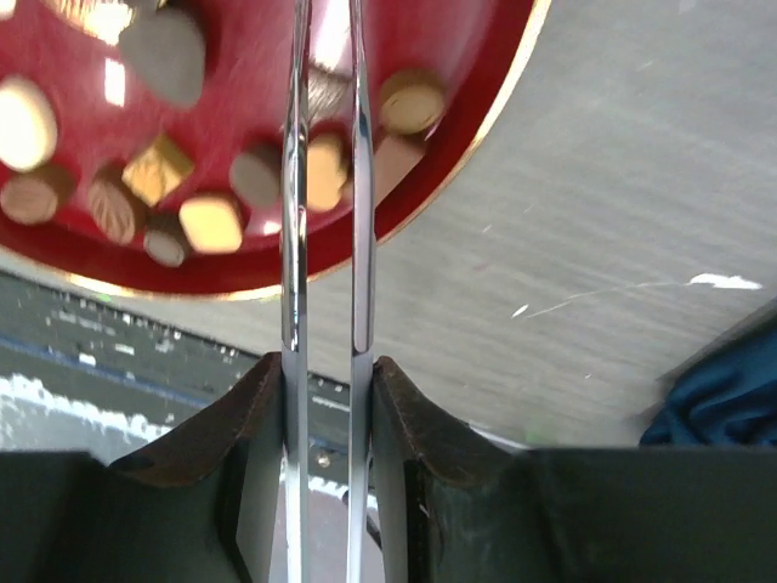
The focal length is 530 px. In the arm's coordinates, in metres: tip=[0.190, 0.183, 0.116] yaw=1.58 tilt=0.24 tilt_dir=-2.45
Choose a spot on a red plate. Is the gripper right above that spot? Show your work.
Red plate: at (447, 37)
Going straight down, the gripper lands at: (365, 185)
Error right in the picture ≈ 0.027 m
Error up in the picture ≈ 0.063 m
Picture right, in the arm's axes = (cos(yaw), sin(yaw)) = (cos(1.58), sin(1.58)) = (-0.009, 1.000)
Picture up, in the arm's axes = (-sin(yaw), cos(yaw)) = (-1.000, -0.009)
Move = error right · picture right + error up · picture up = 0.027 · (-0.009, 1.000) + 0.063 · (-1.000, -0.009) = (-0.063, 0.026) m
Goal = tip + move = (0.190, 0.183) + (-0.063, 0.026) = (0.127, 0.209) m
Length of the move = √((-0.063)² + 0.026²) = 0.068 m
Lined up (within 0.02 m)? 0.068 ≥ 0.02, so no
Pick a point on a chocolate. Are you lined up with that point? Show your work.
Chocolate: at (37, 191)
Going straight down, the gripper lands at: (365, 185)
Error right in the picture ≈ -0.150 m
Error up in the picture ≈ -0.007 m
Picture right, in the arm's axes = (cos(yaw), sin(yaw)) = (cos(1.58), sin(1.58)) = (-0.009, 1.000)
Picture up, in the arm's axes = (-sin(yaw), cos(yaw)) = (-1.000, -0.009)
Move = error right · picture right + error up · picture up = -0.150 · (-0.009, 1.000) + (-0.007) · (-1.000, -0.009) = (0.008, -0.150) m
Goal = tip + move = (0.190, 0.183) + (0.008, -0.150) = (0.198, 0.033) m
Length of the move = √(0.008² + (-0.150)²) = 0.150 m
Lined up (within 0.02 m)? 0.150 ≥ 0.02, so no
